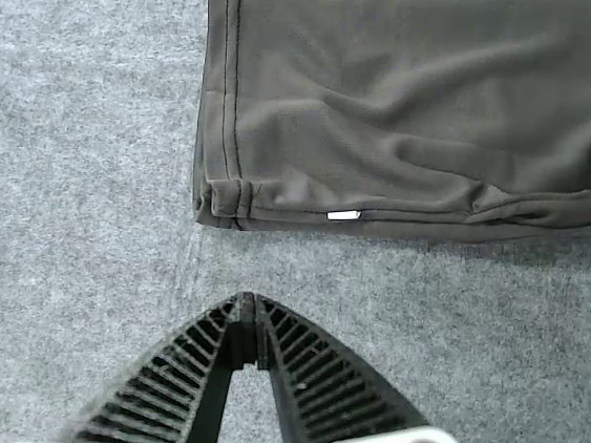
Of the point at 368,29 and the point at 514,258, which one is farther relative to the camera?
the point at 368,29

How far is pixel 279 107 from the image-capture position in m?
0.270

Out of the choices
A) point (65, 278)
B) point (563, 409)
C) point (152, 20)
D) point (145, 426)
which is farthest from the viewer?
point (152, 20)

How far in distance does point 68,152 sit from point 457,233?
0.724 ft

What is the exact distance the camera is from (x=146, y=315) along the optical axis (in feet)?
0.824

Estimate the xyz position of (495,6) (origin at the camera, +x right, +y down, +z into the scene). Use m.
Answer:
(0.111, -0.119, 0.274)

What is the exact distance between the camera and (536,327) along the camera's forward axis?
0.779 feet

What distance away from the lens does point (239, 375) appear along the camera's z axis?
241mm

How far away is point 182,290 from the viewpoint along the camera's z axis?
253mm

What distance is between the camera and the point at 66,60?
0.938 feet

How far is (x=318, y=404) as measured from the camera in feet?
0.289

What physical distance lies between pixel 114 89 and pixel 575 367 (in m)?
0.285

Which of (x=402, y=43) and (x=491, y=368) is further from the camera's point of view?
(x=402, y=43)

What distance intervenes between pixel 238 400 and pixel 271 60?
0.187m

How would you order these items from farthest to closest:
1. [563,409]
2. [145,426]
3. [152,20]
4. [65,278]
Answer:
[152,20]
[65,278]
[563,409]
[145,426]

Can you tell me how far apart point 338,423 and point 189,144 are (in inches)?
8.38

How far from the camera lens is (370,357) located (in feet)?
0.787

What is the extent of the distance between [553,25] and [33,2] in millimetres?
308

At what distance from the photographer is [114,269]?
25.8 centimetres

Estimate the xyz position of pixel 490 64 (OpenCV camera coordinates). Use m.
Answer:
(0.105, -0.085, 0.267)

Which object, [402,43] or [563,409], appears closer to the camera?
[563,409]

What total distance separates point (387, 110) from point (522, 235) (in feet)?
0.309

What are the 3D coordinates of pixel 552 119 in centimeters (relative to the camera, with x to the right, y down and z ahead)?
(13.3, -5.3, 25.7)
